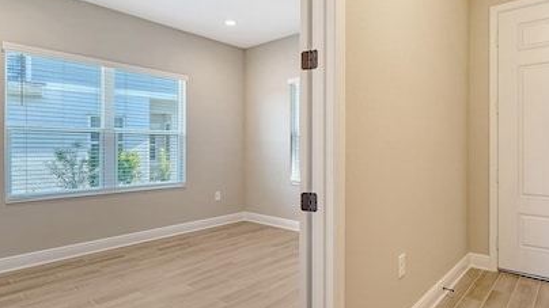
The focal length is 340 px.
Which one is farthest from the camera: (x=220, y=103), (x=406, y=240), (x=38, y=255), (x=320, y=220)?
(x=220, y=103)

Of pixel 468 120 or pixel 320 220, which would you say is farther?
pixel 468 120

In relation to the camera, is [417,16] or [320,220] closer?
[320,220]

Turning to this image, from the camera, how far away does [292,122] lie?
489cm

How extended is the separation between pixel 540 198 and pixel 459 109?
101cm

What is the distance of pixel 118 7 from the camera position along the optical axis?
4.11 metres

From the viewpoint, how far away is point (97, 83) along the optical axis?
416cm

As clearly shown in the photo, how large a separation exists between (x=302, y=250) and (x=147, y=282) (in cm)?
210

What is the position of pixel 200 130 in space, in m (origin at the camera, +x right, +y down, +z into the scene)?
(-1.00, -0.34, 5.06)

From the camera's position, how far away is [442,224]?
248 centimetres

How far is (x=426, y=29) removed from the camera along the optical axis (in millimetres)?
2225

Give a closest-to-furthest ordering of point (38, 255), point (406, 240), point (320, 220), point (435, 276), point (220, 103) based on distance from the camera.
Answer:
point (320, 220) → point (406, 240) → point (435, 276) → point (38, 255) → point (220, 103)

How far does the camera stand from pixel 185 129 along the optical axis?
16.1ft

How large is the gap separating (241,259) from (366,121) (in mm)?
2484

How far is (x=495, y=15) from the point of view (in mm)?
2800

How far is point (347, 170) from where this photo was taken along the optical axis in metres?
1.54

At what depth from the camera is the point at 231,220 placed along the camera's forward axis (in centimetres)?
540

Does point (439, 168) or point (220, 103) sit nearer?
point (439, 168)

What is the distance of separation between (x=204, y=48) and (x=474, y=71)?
3.63 m

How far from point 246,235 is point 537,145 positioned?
11.4 feet

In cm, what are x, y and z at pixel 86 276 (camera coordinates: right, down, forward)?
(-163, 109, 338)

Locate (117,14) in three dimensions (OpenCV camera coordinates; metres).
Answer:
(-1.77, -1.64, 4.24)

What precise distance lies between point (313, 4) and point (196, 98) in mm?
3727
